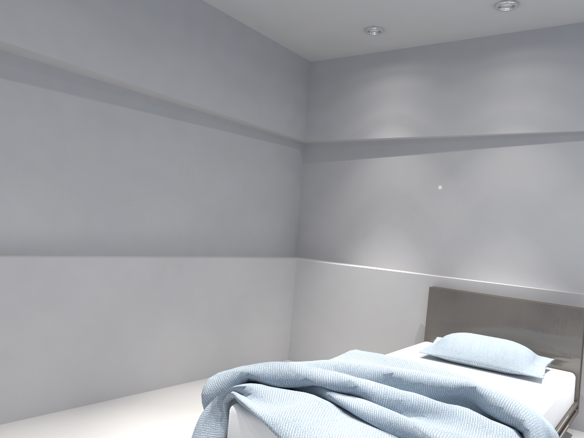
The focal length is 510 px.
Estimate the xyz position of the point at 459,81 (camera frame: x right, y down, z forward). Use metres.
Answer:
(1.31, -1.07, 3.93)

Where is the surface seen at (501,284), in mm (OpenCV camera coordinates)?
(1506, 471, 3644)

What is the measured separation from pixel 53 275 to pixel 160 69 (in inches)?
58.3

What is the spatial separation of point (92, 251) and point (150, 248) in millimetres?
445

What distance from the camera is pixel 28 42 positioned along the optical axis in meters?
2.66

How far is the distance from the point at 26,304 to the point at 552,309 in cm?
321

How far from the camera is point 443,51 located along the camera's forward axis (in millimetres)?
4021

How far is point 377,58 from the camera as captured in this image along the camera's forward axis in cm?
436

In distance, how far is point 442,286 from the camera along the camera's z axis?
3.85m

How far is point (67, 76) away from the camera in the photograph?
9.83ft

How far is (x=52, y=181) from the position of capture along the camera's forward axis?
2.96 m

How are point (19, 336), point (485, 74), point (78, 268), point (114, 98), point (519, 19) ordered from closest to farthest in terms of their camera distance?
point (19, 336), point (78, 268), point (114, 98), point (519, 19), point (485, 74)

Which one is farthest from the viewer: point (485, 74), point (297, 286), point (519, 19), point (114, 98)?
point (297, 286)

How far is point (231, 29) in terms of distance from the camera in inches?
153

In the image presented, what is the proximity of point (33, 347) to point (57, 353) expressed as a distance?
0.49 ft

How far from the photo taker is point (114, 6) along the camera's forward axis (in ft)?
10.0

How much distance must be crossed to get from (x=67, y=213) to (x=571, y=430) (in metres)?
3.51

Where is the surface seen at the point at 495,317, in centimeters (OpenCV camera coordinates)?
(141, 69, 351)

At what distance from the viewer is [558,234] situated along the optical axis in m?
3.51

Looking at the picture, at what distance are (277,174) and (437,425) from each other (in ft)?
9.76

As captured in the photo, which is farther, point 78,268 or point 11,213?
point 78,268

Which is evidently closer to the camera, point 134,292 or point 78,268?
point 78,268

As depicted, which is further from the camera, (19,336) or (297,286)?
(297,286)
